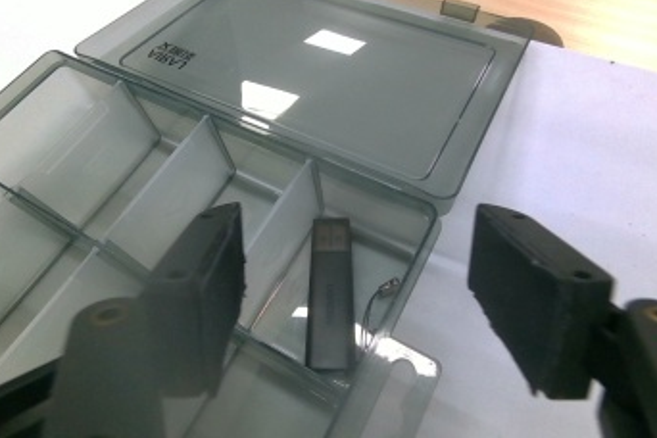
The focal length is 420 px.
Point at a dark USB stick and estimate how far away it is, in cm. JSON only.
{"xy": [331, 294], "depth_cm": 15.7}
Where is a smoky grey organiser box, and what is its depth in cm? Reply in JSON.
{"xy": [168, 187], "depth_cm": 16.1}
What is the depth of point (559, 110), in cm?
20.1
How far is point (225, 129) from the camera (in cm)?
16.5
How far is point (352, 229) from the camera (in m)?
0.179
